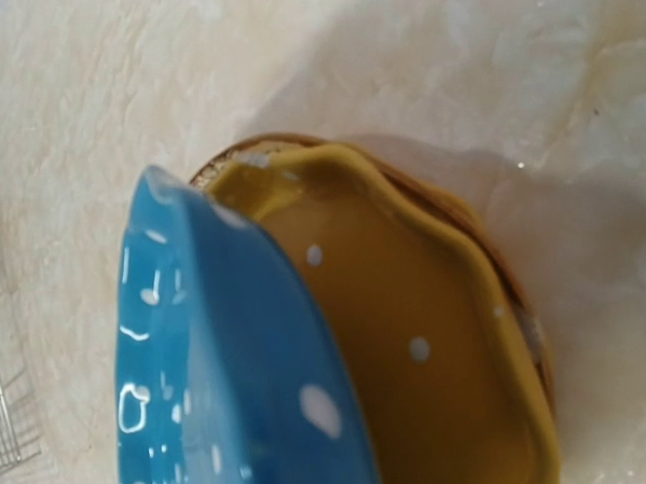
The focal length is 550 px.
### Depth to the spot at pixel (x=593, y=178), please.
~0.162 metres.

### At what distance from the camera does the spot at pixel (x=565, y=49) appear?
~0.164 metres.

### how far away is the spot at pixel (x=632, y=189) from the camera in this shot
~0.154 metres.

### What's the range from the camera to the spot at pixel (x=571, y=261)?
~0.168 metres.

### At what distance from the camera does the spot at pixel (x=133, y=157) appear?
~0.331 metres.

